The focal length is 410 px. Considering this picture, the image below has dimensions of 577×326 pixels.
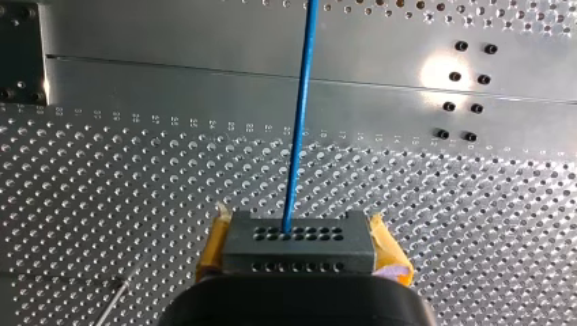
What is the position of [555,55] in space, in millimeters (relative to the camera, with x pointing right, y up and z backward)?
(269, 121, -416)

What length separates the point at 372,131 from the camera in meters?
0.439

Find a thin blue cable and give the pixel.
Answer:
(298, 116)

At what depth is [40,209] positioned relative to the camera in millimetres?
468

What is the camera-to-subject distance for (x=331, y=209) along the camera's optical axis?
0.469 metres

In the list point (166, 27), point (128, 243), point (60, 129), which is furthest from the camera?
point (128, 243)

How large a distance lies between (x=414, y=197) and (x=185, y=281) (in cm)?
28.8

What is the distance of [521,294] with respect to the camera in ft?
1.650

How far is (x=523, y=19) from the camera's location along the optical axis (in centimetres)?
40.5

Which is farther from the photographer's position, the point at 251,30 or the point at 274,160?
the point at 274,160

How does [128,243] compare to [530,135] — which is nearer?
[530,135]

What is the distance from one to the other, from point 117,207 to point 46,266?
0.119 m

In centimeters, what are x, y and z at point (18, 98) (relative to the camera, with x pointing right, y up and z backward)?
(-27.9, 7.8, -42.2)

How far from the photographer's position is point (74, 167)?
451mm

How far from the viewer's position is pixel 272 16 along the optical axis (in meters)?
0.404

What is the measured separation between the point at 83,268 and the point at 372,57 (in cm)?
40.7

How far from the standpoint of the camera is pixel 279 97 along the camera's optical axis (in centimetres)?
42.8

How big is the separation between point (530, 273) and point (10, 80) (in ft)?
2.024
